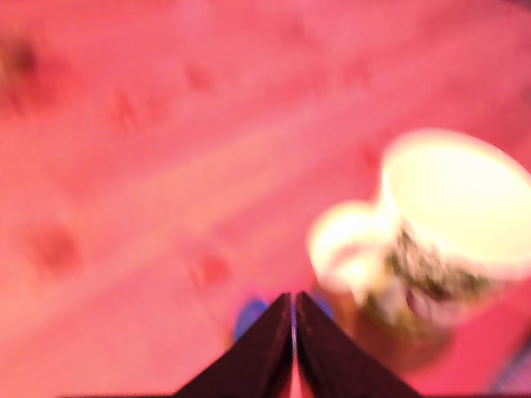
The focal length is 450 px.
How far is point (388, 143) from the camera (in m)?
0.363
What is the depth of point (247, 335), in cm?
10.0
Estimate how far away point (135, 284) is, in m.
0.243
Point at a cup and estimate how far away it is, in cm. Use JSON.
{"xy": [457, 225], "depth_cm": 26.1}
